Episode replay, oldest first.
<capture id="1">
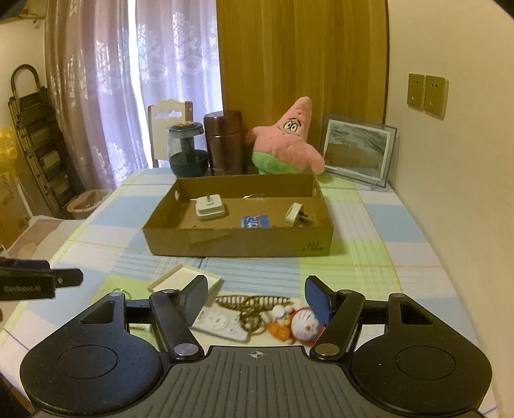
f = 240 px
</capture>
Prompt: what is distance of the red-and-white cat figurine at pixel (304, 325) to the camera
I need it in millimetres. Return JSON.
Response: {"result_mm": 260}

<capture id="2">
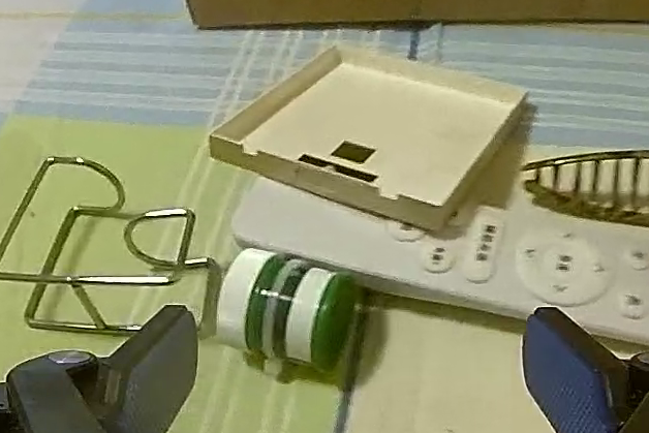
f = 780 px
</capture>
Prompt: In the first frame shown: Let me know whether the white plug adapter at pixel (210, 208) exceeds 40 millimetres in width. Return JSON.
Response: {"result": true}

